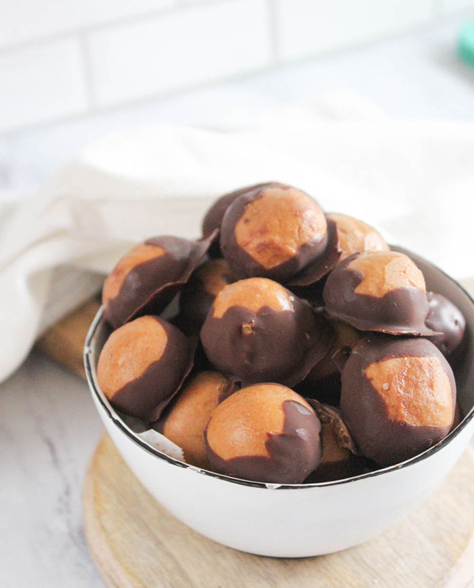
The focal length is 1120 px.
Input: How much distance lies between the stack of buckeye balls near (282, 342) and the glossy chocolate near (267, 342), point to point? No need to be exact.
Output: 5 millimeters
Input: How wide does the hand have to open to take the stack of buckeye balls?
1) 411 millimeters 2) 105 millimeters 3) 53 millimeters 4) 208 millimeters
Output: 2)
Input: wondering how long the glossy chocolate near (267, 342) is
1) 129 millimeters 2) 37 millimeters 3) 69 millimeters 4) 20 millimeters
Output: 2)
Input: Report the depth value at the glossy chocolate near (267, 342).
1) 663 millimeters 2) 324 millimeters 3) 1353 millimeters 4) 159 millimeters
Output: 2)
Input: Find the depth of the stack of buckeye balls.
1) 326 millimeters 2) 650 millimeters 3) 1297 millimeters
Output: 1)
